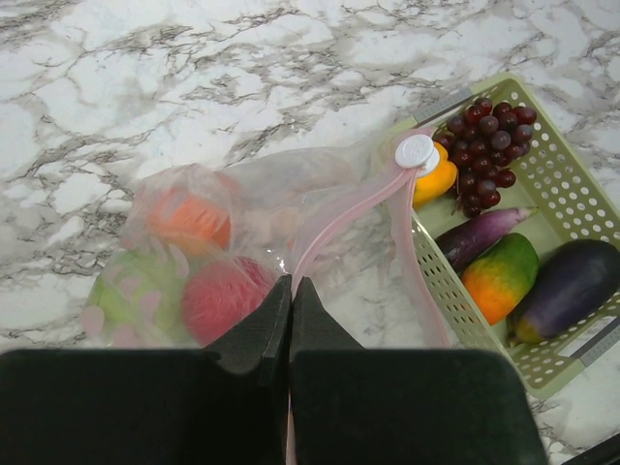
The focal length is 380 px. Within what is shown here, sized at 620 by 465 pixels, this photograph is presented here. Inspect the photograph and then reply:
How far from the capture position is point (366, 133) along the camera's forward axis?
0.48 meters

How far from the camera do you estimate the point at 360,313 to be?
0.42m

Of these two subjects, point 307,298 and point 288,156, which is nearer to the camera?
point 307,298

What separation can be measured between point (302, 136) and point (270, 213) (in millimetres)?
110

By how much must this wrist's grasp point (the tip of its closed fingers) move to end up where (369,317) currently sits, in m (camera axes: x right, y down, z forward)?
(0.069, 0.070, 0.273)

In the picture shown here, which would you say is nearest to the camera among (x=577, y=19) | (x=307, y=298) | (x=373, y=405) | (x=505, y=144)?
(x=373, y=405)

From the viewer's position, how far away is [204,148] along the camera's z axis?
44.0cm

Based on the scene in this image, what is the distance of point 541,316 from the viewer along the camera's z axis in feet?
1.31

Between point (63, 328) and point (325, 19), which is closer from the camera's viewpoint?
point (63, 328)

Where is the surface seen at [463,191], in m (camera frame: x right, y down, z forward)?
(0.172, -0.053, 0.434)

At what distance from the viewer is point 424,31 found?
0.53 meters

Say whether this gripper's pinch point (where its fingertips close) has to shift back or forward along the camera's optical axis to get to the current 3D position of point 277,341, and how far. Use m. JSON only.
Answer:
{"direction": "back", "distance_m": 0.065}

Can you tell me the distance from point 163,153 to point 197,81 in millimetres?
102

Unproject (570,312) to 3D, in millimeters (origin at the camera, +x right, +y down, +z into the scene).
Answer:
(271, 79, 396)

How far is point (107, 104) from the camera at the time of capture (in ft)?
1.43

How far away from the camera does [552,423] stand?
0.42 metres

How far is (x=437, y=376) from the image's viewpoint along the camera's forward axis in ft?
0.10

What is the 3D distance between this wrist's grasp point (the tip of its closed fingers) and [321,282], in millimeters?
276

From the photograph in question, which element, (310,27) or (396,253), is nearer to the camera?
(396,253)

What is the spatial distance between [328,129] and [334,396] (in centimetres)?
46.4

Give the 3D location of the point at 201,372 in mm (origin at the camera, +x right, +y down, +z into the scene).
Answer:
(-11, 13, 36)

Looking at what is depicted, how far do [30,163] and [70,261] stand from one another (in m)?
0.12

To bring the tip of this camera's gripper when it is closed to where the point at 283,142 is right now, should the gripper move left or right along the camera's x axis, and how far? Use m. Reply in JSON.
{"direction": "left", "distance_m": 0.029}

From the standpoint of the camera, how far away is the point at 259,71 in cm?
47.5

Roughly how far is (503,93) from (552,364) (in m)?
0.31

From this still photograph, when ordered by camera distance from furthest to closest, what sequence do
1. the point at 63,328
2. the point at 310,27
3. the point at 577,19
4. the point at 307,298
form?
the point at 577,19 → the point at 310,27 → the point at 63,328 → the point at 307,298

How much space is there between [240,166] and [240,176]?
0.01 meters
